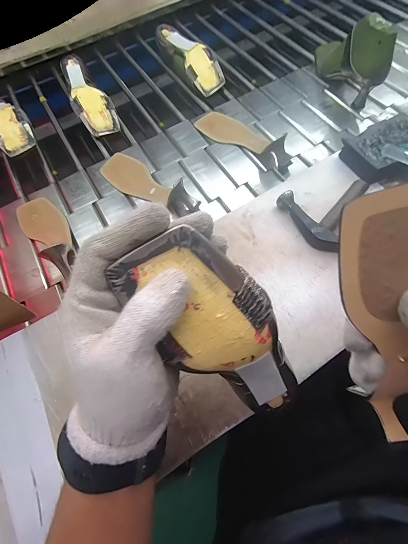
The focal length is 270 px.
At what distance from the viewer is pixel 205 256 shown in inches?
6.62

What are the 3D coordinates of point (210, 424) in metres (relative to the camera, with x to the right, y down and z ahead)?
(0.008, 0.176, 0.311)

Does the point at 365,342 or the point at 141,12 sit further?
the point at 141,12

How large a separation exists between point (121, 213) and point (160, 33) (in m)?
0.499

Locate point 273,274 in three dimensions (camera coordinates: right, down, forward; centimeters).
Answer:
(9.9, 0.4, 38.3)

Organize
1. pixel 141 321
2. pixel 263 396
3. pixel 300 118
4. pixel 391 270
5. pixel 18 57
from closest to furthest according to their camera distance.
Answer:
1. pixel 141 321
2. pixel 391 270
3. pixel 263 396
4. pixel 300 118
5. pixel 18 57

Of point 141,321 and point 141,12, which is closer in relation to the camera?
point 141,321

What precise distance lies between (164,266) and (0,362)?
1.081 feet

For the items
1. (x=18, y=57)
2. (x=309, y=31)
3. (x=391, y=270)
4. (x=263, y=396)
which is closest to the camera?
(x=391, y=270)

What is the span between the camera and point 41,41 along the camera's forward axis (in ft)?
2.278

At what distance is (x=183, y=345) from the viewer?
0.181 metres

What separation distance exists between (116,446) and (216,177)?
0.482m

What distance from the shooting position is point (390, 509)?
1.063 feet

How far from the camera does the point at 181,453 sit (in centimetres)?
29.8

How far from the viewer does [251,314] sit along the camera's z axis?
7.11 inches

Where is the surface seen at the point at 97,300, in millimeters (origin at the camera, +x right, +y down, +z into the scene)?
(-66, 18, 165)

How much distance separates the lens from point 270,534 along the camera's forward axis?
34.6 centimetres

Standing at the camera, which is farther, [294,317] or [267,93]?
[267,93]

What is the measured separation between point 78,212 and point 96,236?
40.5cm

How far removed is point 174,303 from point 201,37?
0.923m

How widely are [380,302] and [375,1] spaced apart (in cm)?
108.7

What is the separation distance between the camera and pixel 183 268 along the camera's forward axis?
168 mm

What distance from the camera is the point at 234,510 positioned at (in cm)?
41.9
